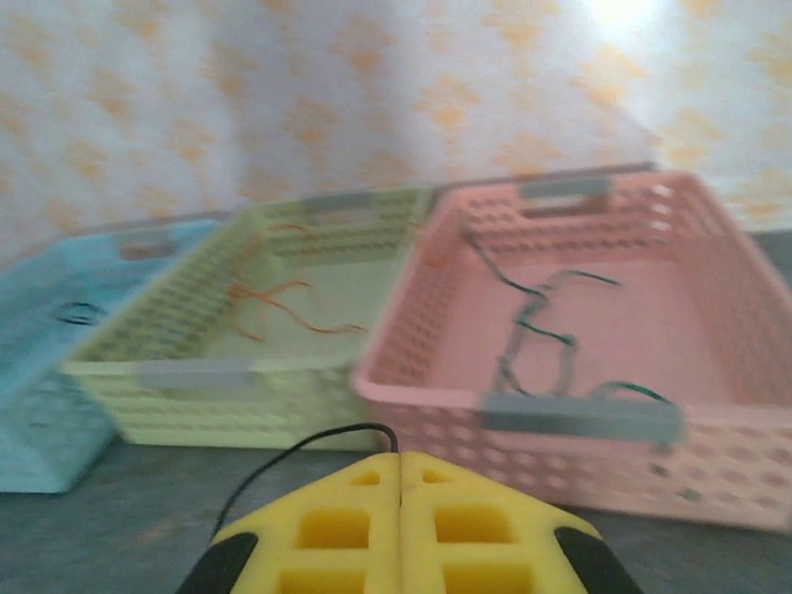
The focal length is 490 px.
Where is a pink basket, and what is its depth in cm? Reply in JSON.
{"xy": [694, 327], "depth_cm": 35.0}
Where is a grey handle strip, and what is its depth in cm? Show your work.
Pixel: (582, 417)
Edge pixels: (481, 412), (683, 423)
Size in pixels = sqrt((683 - 481)^2 + (423 - 412)^2) = 202 px
True size ≈ 7.8 cm
Depth = focal length * true size / size in pixels = 490 * 7.8 / 202 = 18.9 cm
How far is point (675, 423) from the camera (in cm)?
18.5
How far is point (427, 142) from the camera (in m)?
0.483
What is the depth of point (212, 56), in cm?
47.6
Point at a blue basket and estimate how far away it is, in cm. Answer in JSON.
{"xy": [58, 291], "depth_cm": 53.2}
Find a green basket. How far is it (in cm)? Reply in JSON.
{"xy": [177, 378], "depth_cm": 27.8}
